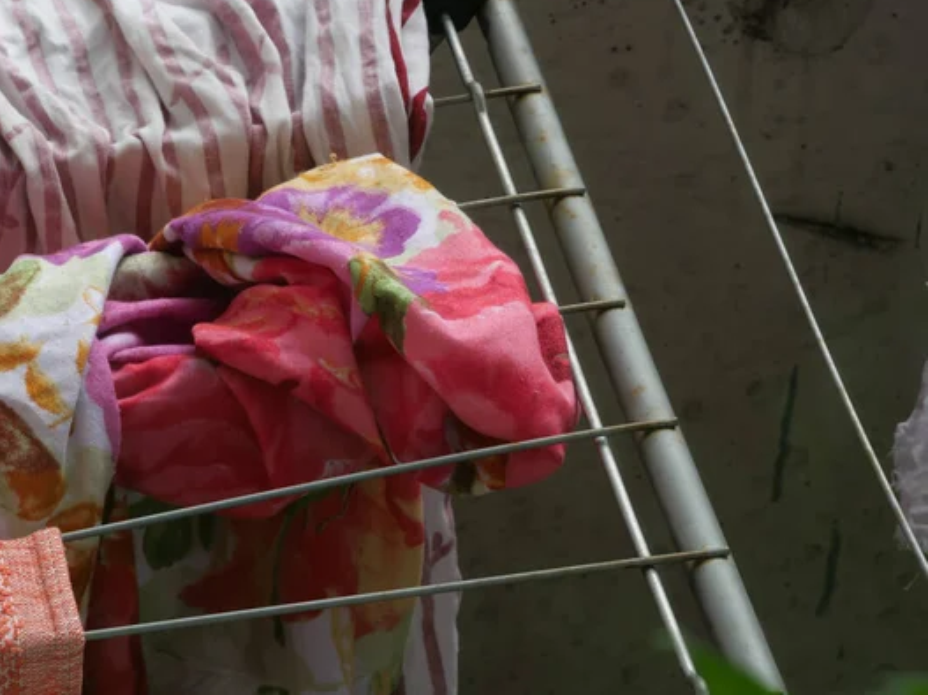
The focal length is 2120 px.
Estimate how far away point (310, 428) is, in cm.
116.6
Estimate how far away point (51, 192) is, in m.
1.28
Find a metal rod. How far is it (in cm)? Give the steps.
Location: (402, 592)
Endpoints: (85, 634), (724, 549)
Apparent span = sqrt((724 - 85)^2 + (634 - 549)^2) = 645 px
Actual span ≈ 33.0 cm
Depth = focal length * actual span / apparent span = 2120 * 33.0 / 645 = 108.5 cm
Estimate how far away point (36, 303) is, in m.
1.15
